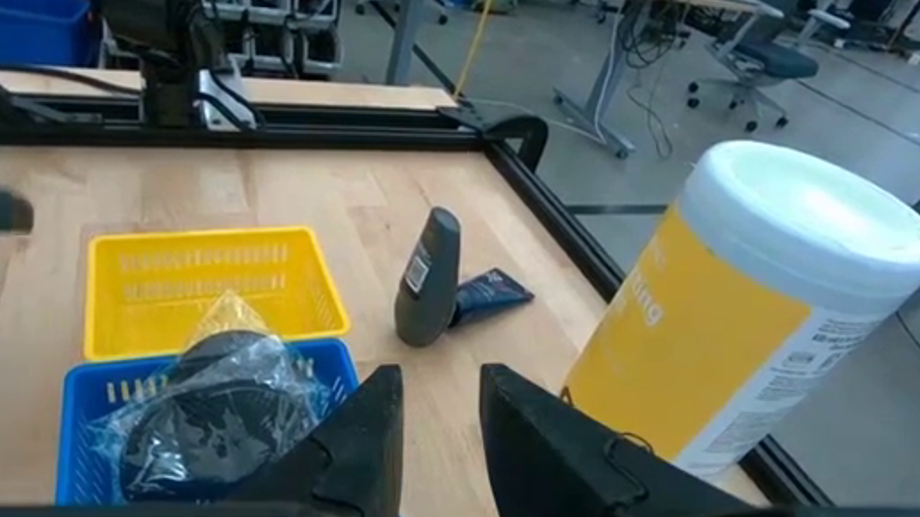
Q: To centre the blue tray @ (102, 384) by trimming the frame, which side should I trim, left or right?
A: right
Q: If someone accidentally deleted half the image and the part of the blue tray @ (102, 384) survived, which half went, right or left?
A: right
